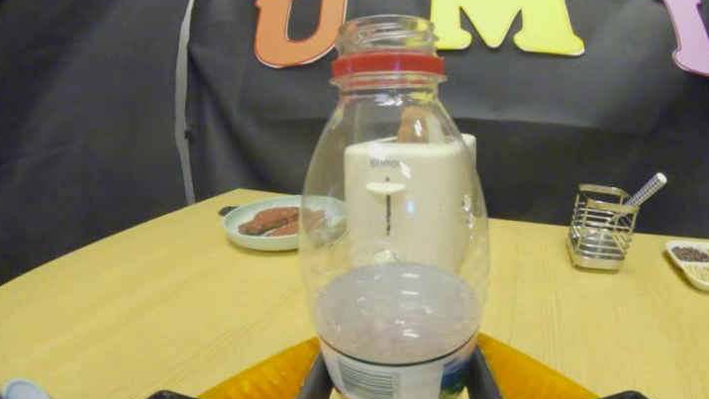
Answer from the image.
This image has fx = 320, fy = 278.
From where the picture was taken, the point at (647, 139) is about 41.3 centimetres away.
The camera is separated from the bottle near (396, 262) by 8.5 centimetres.
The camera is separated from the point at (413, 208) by 8.3 centimetres.
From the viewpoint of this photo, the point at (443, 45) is 57.4 centimetres away.
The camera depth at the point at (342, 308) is 9.2 centimetres.
